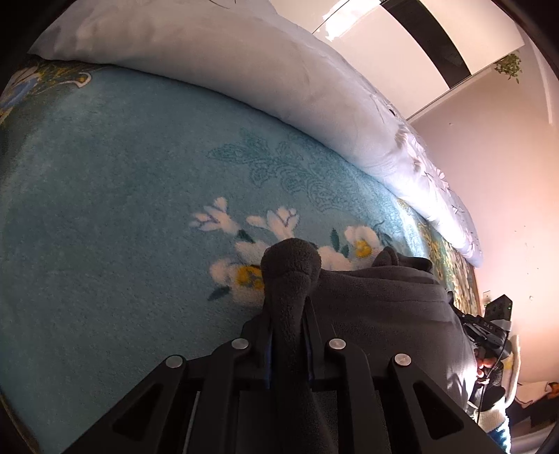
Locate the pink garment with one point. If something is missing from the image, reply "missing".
missing
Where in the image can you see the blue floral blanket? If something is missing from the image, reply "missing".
(105, 196)
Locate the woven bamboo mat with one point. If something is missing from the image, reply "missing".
missing
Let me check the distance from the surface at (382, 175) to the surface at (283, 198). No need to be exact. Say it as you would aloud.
Nineteen centimetres.
